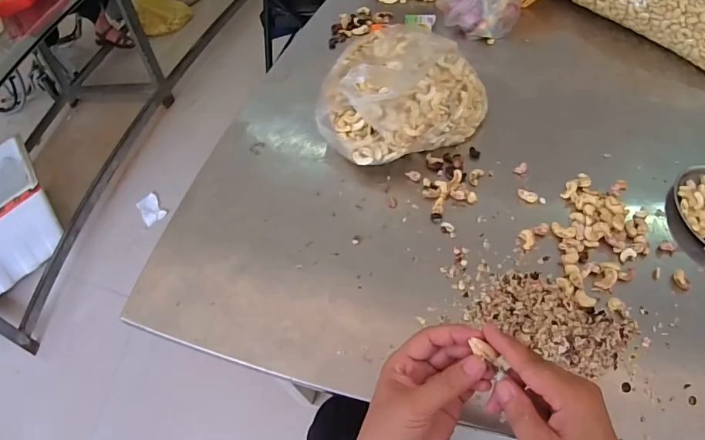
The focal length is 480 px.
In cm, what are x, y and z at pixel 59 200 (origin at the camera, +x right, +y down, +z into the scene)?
(-109.0, -9.6, 151.9)

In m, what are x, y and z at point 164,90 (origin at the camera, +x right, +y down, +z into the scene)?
(-0.721, -0.500, 1.668)

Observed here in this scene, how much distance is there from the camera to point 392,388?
1.116 ft

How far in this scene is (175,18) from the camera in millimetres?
1973

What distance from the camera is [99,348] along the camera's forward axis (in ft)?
3.802

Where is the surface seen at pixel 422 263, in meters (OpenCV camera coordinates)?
(0.072, 0.045, 0.487)

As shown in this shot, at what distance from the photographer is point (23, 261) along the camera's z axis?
4.294 feet

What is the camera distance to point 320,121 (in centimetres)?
58.3

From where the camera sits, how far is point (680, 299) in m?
0.421

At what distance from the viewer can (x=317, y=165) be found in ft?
1.933

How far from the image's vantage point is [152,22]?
6.993ft

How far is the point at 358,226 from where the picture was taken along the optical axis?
0.525 meters
